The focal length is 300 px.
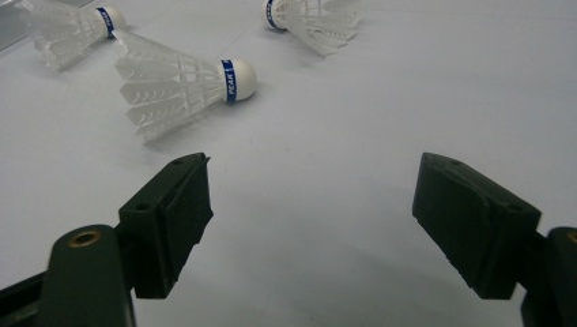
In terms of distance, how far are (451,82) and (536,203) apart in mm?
89

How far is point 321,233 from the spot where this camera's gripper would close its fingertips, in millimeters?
30

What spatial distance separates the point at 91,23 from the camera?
272 mm

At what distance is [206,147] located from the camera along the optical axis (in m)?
0.17

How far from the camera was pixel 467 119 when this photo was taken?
0.16 m

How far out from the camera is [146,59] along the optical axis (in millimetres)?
153

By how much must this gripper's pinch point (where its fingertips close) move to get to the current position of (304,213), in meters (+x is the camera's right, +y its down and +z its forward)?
(-0.001, 0.016, 0.024)

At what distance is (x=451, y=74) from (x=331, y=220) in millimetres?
131

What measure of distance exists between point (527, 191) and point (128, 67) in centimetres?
19.6

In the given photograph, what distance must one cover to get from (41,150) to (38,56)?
161mm

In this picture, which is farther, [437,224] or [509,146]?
[509,146]

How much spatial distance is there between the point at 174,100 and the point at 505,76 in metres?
0.20

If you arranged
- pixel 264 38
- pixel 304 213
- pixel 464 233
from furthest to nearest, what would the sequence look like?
pixel 264 38 → pixel 304 213 → pixel 464 233

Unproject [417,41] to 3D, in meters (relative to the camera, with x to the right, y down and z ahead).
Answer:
(0.096, -0.090, 0.218)

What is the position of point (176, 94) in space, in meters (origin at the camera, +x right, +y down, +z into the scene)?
(-0.062, -0.038, 0.164)

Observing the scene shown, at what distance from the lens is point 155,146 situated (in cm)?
18.0

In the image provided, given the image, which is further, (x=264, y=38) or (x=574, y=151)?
(x=264, y=38)

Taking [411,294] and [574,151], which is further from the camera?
[574,151]

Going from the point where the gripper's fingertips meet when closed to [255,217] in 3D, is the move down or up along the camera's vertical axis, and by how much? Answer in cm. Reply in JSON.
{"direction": "down", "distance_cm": 1.9}

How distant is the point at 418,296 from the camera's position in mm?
108

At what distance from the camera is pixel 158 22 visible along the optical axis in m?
0.30

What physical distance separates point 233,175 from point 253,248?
44mm

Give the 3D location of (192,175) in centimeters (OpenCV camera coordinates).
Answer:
(-2.6, 0.3, 8.2)

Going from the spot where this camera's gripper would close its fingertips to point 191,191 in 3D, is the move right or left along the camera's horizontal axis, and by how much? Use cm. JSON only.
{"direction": "left", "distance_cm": 3.5}

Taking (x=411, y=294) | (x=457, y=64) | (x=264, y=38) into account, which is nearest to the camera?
(x=411, y=294)

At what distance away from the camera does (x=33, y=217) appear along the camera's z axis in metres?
0.16

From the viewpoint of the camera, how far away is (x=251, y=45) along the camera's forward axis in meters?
0.24
